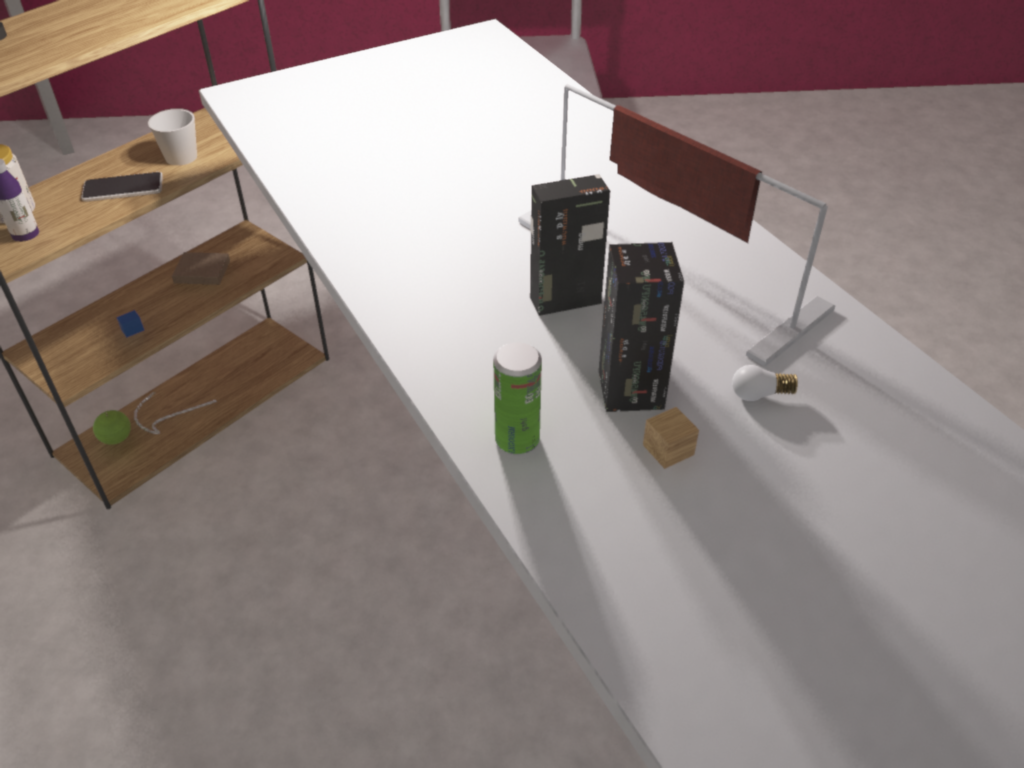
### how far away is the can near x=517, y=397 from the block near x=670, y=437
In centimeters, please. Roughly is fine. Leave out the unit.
18

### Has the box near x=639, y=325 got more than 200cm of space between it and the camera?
Nope.

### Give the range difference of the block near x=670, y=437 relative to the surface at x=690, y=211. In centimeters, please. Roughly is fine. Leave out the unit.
-23

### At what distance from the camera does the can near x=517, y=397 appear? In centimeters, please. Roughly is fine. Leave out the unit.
105

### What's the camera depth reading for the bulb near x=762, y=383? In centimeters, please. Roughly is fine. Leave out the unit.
115

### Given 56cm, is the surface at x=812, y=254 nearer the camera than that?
Nope.

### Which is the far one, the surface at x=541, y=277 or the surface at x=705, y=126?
surface at x=705, y=126

